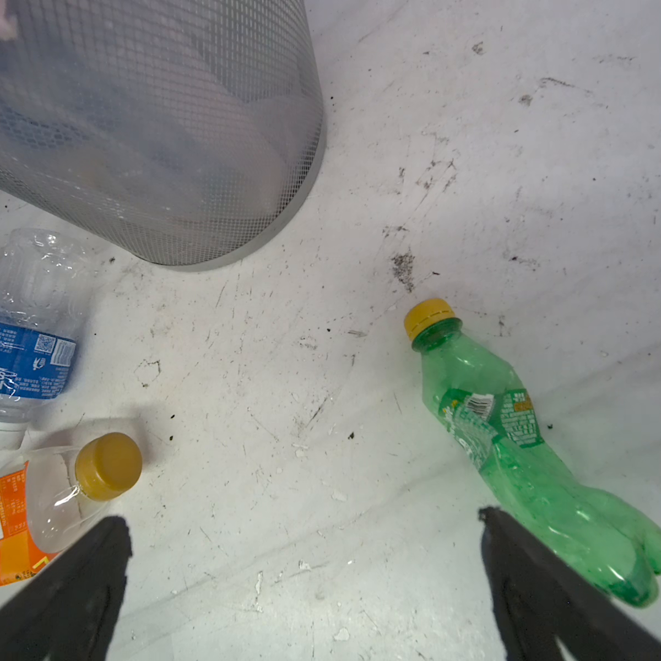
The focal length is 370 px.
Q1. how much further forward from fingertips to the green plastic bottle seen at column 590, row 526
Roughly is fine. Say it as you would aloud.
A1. three centimetres

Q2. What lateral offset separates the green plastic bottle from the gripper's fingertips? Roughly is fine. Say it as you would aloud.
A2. right: twelve centimetres

